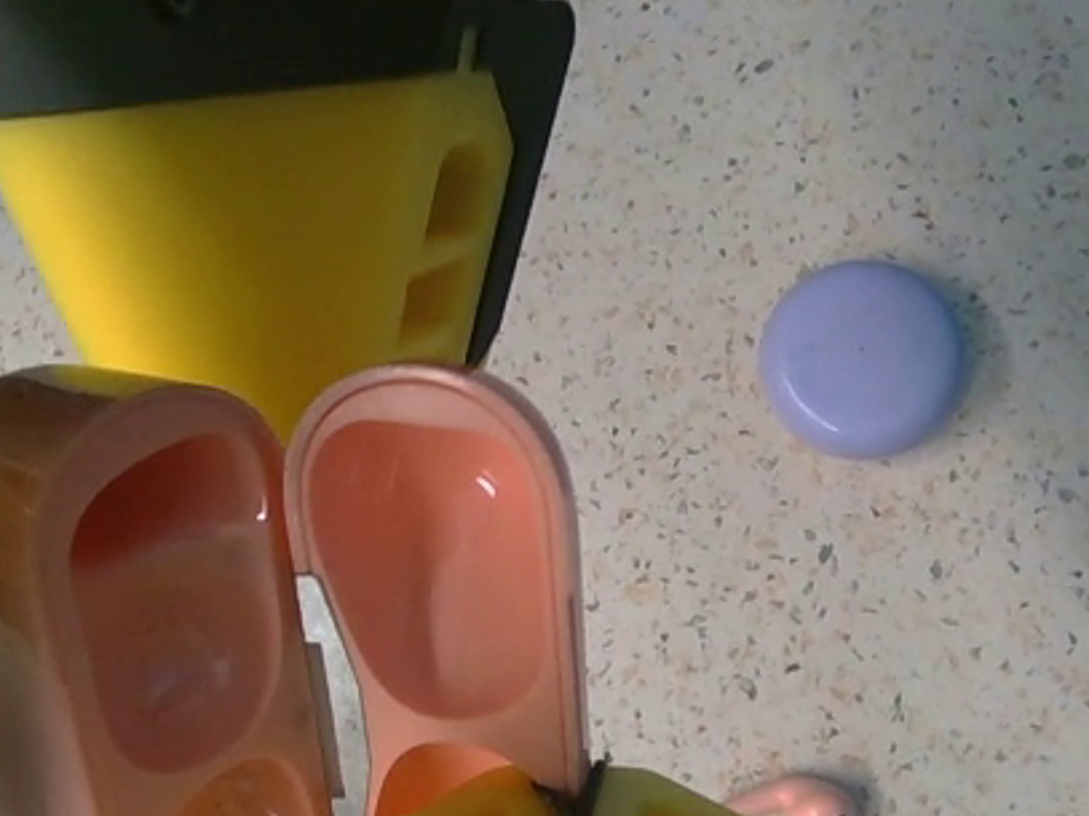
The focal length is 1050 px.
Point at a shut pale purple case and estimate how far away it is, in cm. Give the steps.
Location: (860, 357)
Edge pixels: (761, 359), (969, 359)
Size in pixels = 969 - 761 = 208 px
Physical size ≈ 4.8 cm
Distance from the camera = focal length × physical size / size in pixels = 1050 × 4.8 / 208 = 24.2 cm
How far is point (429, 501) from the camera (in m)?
0.09
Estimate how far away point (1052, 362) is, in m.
0.26
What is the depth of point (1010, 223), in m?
0.27
